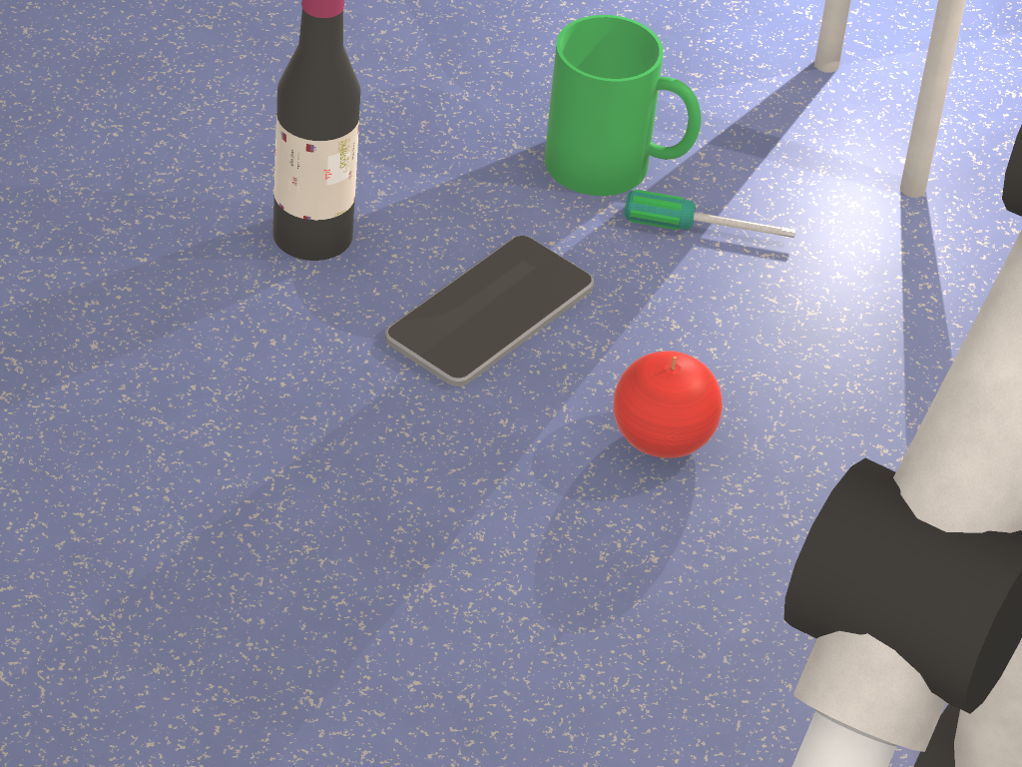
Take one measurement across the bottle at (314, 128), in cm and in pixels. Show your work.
Actual size ≈ 5.8 cm
Endpoints: (276, 127), (357, 131)
Size in the image = √((357 − 276)² + (131 − 127)²) = 81 px
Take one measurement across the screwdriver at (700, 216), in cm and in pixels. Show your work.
Actual size ≈ 12.8 cm
Endpoints: (626, 204), (793, 233)
Size in the image = √((793 − 626)² + (233 − 204)²) = 169 px
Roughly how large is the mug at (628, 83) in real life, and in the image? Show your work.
Actual size ≈ 13.2 cm
Endpoints: (616, 193), (635, 20)
Size in the image = √((635 − 616)² + (193 − 20)²) = 174 px
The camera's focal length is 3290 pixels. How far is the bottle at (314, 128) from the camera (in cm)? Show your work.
Depth = focal length × actual size / size in the image = 3290 × 5.8 / 81 = 235.6 cm
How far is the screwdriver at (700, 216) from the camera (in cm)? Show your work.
Depth = focal length × actual size / size in the image = 3290 × 12.8 / 169 = 249.2 cm
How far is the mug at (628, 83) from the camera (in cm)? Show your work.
Depth = focal length × actual size / size in the image = 3290 × 13.2 / 174 = 249.6 cm
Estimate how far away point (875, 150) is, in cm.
258.6
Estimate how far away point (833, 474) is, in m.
2.320
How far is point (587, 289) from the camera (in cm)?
243.2
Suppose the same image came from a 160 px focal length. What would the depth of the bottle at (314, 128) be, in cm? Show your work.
Depth = focal length × actual size / size in the image = 160 × 5.8 / 81 = 11.5 cm
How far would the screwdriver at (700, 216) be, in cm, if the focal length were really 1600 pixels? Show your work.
Depth = focal length × actual size / size in the image = 1600 × 12.8 / 169 = 121.2 cm
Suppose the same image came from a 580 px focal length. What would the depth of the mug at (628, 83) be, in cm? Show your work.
Depth = focal length × actual size / size in the image = 580 × 13.2 / 174 = 44.0 cm
